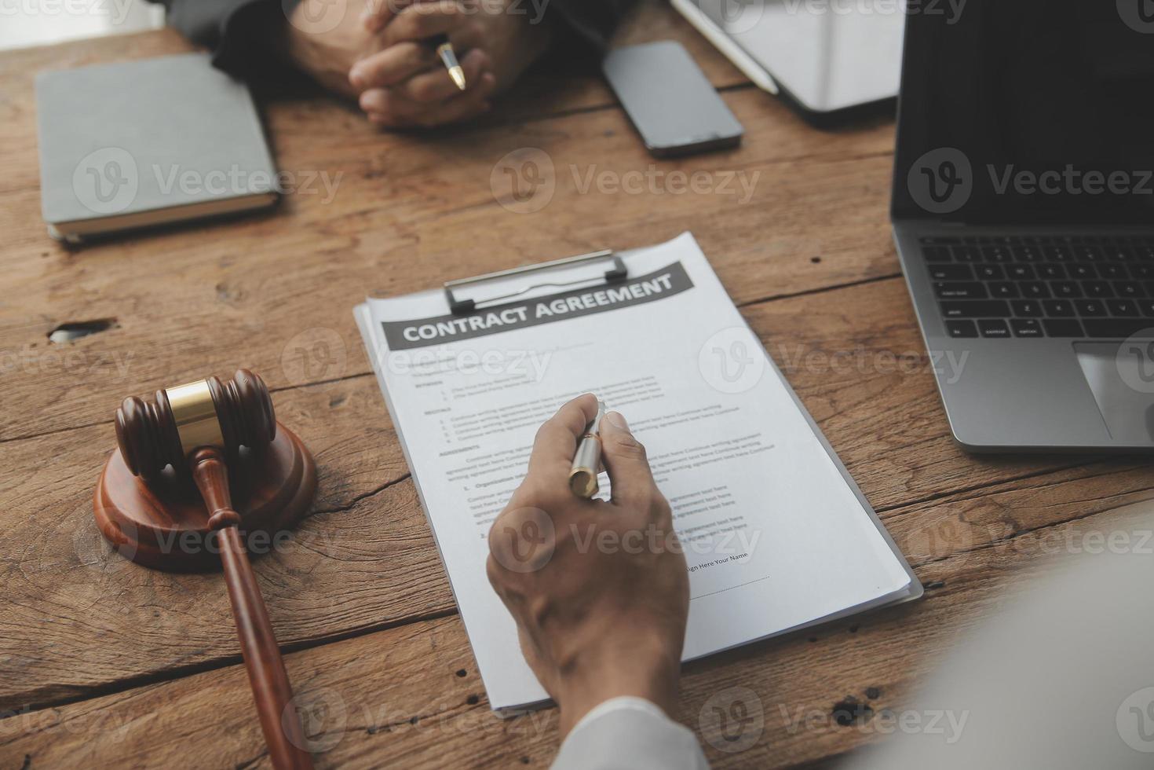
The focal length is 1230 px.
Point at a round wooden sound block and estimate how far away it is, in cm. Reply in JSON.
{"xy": [184, 515], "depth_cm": 59.3}
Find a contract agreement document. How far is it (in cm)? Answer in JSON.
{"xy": [670, 400], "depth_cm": 67.1}
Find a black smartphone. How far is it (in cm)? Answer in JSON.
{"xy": [670, 100], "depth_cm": 90.2}
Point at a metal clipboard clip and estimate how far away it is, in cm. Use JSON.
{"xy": [530, 269], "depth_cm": 75.1}
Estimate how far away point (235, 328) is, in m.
0.724
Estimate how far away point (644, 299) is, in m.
0.734
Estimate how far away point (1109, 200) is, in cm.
72.8
